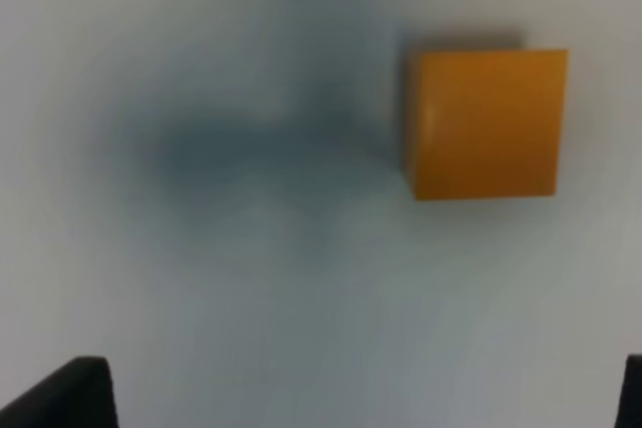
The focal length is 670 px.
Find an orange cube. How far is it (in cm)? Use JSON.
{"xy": [486, 109], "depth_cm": 20.5}
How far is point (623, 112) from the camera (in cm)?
24.7
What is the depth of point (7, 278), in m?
0.24
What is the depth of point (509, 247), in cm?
25.5
